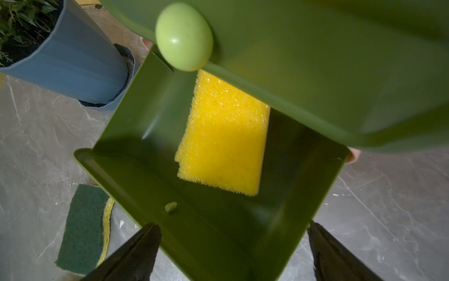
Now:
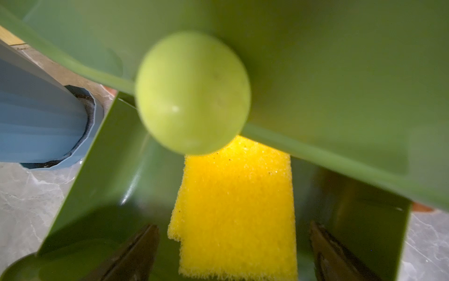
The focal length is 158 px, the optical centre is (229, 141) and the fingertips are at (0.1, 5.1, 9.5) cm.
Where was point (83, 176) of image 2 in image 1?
[125, 107]
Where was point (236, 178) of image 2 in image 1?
[225, 120]
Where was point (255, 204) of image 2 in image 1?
[235, 139]
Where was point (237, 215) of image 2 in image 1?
[221, 145]
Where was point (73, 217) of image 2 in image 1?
[115, 134]
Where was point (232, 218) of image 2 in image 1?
[217, 146]
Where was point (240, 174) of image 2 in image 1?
[228, 118]
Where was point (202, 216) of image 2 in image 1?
[199, 142]
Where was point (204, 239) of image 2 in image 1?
[197, 157]
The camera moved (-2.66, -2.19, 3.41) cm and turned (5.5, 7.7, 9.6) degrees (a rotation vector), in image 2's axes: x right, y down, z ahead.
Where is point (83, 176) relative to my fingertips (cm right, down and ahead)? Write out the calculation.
Same point in image 1: (125, 107)
Lens distortion: small, but non-square pixels can throw off triangulation
Depth ≈ 12.0 cm
Right of the camera ≈ -11.1 cm
Down from the camera ≈ 2.5 cm
Offset = (right, down, depth) - fingertips = (-11.1, 2.5, 12.0) - (0.1, 5.1, 9.5) = (-11.2, -2.6, 2.5) cm
Would closing now pinch that exact spot? no
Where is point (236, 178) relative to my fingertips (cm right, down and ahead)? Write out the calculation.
Same point in image 1: (225, 120)
Lens distortion: small, but non-square pixels can throw off triangulation
Depth ≈ 10.0 cm
Right of the camera = (x - centre x) · depth / focal length = (236 - 229) · 10.0 / 158 = 0.4 cm
Down from the camera = (y - centre y) · depth / focal length = (178 - 141) · 10.0 / 158 = 2.3 cm
Offset = (right, down, depth) - fingertips = (0.4, 2.3, 10.0) - (0.1, 5.1, 9.5) = (0.3, -2.8, 0.5) cm
Would closing now pinch that exact spot? no
